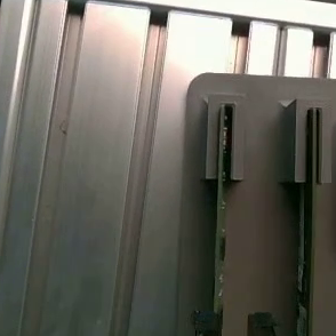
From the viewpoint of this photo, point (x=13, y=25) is 22.1 cm away.
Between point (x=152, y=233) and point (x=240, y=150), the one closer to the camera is point (x=240, y=150).
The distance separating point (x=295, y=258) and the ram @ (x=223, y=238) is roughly 3.5 cm.
